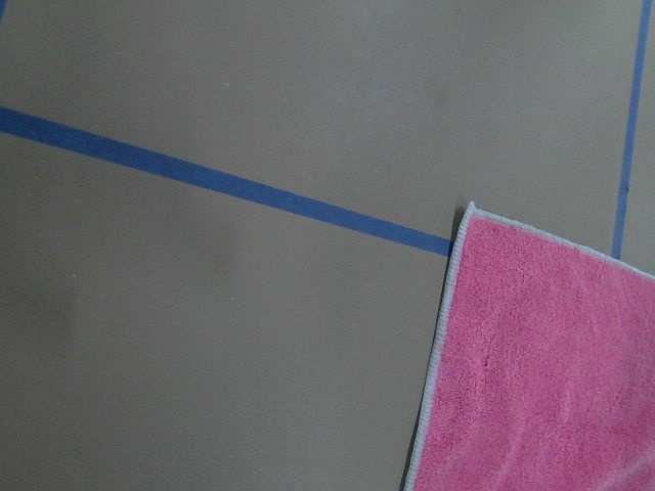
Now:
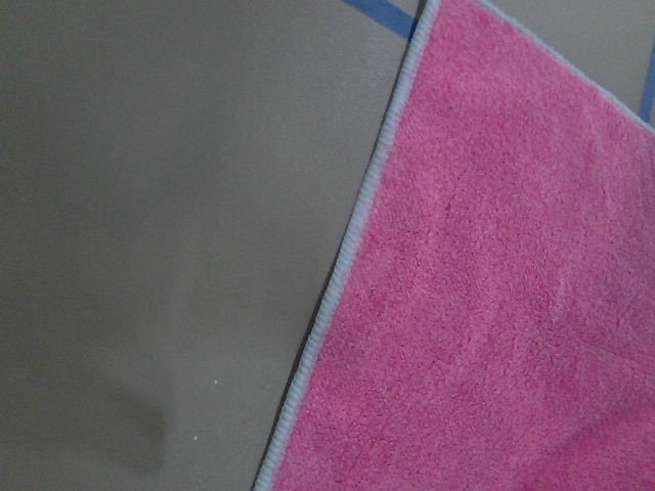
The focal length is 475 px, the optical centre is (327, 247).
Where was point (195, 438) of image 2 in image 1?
out of view
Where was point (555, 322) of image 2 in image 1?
[565, 422]
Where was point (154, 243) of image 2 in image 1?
[313, 437]
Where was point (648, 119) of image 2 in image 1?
[619, 256]
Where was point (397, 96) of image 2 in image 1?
[445, 300]
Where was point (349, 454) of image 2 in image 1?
out of view
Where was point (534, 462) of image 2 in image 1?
out of view
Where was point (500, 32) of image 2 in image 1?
[508, 234]
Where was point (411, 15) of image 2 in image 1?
[448, 239]
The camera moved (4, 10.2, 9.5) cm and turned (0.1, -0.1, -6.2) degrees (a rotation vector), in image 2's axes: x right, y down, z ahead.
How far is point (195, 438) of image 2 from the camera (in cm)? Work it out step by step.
Same point in image 1: out of view, so can't triangulate
Depth by eye ≈ 16.7 cm
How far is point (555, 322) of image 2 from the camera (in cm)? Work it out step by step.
Same point in image 1: (565, 422)
Lens distortion: small
Corrected for the turn = (565, 422) rotated by (-0.1, 0.1, 6.2) degrees = (546, 448)
Parallax in y = 448 − 322 = 126 px
Pixels from centre = 448 − 247 = 201 px
Depth = (focal length × move down − pixels from centre × move ahead) ÷ parallax = (475 × 10.2 − 201 × 9.5) ÷ 126 = (4845 − 1909.5) ÷ 126 = 2935.5 ÷ 126 = 23.3 cm
